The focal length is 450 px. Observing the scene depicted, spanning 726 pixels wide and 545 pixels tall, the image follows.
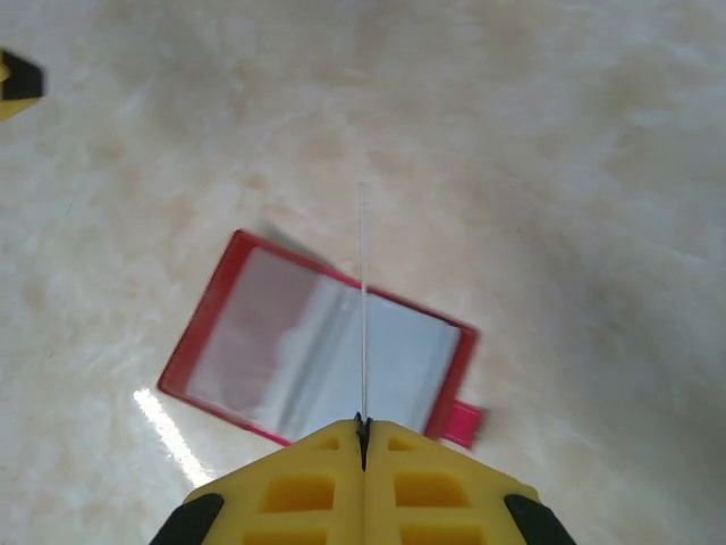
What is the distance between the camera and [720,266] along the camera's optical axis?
0.255 m

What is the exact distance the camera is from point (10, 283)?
0.992 feet

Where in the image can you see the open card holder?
(284,346)

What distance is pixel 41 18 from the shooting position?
36.5cm

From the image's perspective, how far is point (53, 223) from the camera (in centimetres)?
31.1

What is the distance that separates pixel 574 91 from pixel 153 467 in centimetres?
35.5

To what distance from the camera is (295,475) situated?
70mm

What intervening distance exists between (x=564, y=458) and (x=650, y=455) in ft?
0.146

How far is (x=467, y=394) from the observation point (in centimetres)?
25.2

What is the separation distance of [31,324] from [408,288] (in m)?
0.250

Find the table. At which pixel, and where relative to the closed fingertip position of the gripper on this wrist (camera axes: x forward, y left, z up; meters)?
(567, 136), offset (0.193, -0.132, 0.126)

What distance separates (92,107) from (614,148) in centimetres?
37.2

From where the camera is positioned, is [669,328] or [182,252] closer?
[669,328]

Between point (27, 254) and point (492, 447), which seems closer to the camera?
point (492, 447)

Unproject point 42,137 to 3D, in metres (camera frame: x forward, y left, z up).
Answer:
(0.332, 0.242, 0.105)

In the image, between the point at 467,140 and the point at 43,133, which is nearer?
the point at 467,140

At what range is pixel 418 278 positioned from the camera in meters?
0.273

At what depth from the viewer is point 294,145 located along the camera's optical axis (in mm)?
307

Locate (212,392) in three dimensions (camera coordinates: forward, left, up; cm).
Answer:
(25.0, 8.5, -6.5)
